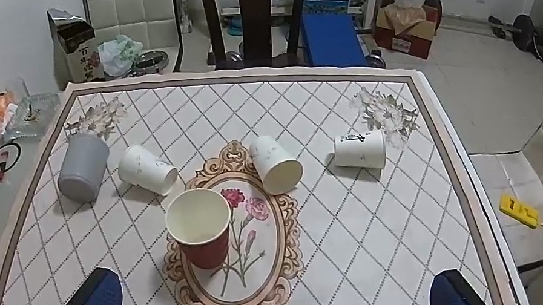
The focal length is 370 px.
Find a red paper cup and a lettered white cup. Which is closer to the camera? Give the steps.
Red paper cup: pixel (198, 217), depth ≈ 48.9 cm
Lettered white cup: pixel (141, 167), depth ≈ 60.4 cm
Depths: 48.9 < 60.4
Closer: red paper cup
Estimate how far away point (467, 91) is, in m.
2.05
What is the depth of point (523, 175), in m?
1.04
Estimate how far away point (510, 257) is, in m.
0.54
